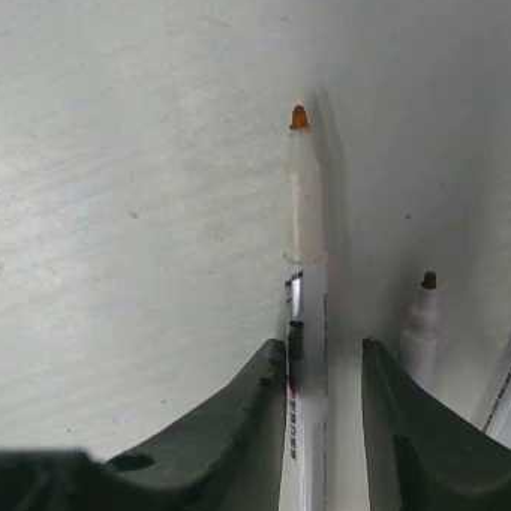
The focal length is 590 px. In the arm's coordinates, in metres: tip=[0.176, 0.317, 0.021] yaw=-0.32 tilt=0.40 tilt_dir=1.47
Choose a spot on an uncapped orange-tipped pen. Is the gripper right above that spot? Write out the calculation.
Uncapped orange-tipped pen: pixel (307, 221)
Going straight down, the gripper lands at: (324, 351)
Gap right in the picture ≈ -0.004 m
Gap up in the picture ≈ 0.034 m
Picture right, in the arm's axes = (cos(yaw), sin(yaw)) = (cos(-0.32), sin(-0.32)) = (0.949, -0.315)
Picture up, in the arm's axes = (-sin(yaw), cos(yaw)) = (0.315, 0.949)
Move = gap right · picture right + gap up · picture up = -0.004 · (0.949, -0.315) + 0.034 · (0.315, 0.949) = (0.007, 0.034) m
New position = tip + move = (0.176, 0.317) + (0.007, 0.034) = (0.183, 0.351) m
Distance to move = √(0.007² + 0.034²) = 0.035 m
Lined up (within 0.02 m)? 0.035 ≥ 0.02, so no
